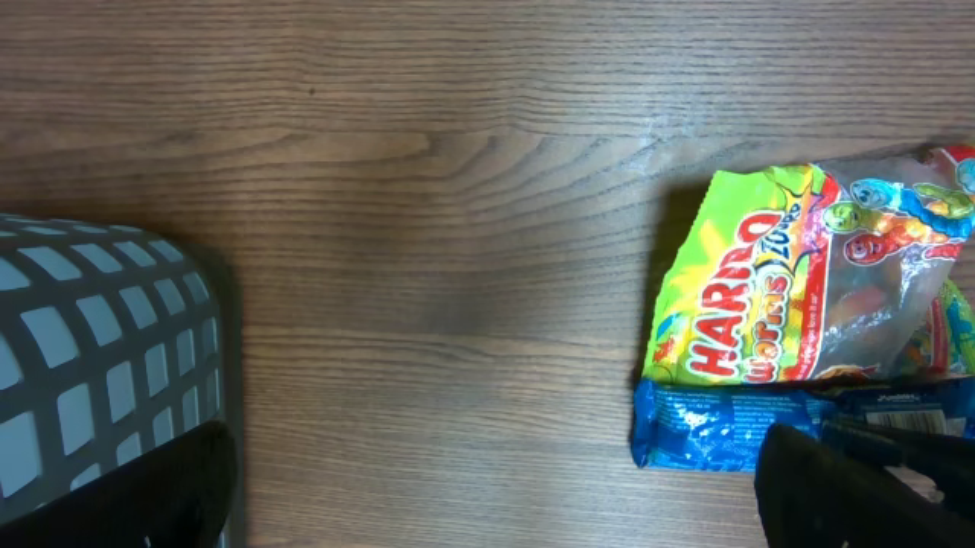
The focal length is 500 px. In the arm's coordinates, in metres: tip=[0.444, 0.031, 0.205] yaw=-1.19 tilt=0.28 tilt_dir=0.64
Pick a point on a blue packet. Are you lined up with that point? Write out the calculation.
Blue packet: pixel (703, 425)
Going straight down, the gripper lands at: (513, 267)
Error right in the image: about 0.111 m
Error up in the image: about -0.084 m
Image right, in the arm's axes = (cos(yaw), sin(yaw)) = (cos(-1.19), sin(-1.19)) = (0.372, -0.928)
Image up, in the arm's axes = (-sin(yaw), cos(yaw)) = (0.928, 0.372)
Move = error right * image right + error up * image up = 0.111 * (0.372, -0.928) + (-0.084) * (0.928, 0.372) = (-0.037, -0.134) m
New position = tip + move = (0.444, 0.031) + (-0.037, -0.134) = (0.407, -0.103) m
Length of the move = sqrt((-0.037)^2 + (-0.134)^2) = 0.139 m
Lined up (within 0.02 m)? 0.139 >= 0.02, so no
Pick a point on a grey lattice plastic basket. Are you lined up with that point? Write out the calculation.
Grey lattice plastic basket: pixel (110, 306)
Going straight down, the gripper lands at: (513, 267)
Error right in the image: about -0.161 m
Error up in the image: about 0.000 m
Image right, in the arm's axes = (cos(yaw), sin(yaw)) = (cos(-1.19), sin(-1.19)) = (0.372, -0.928)
Image up, in the arm's axes = (-sin(yaw), cos(yaw)) = (0.928, 0.372)
Move = error right * image right + error up * image up = -0.161 * (0.372, -0.928) + 0.000 * (0.928, 0.372) = (-0.060, 0.149) m
New position = tip + move = (0.444, 0.031) + (-0.060, 0.149) = (0.384, 0.180) m
Length of the move = sqrt((-0.060)^2 + 0.149^2) = 0.161 m
Lined up (within 0.02 m)? 0.161 >= 0.02, so no
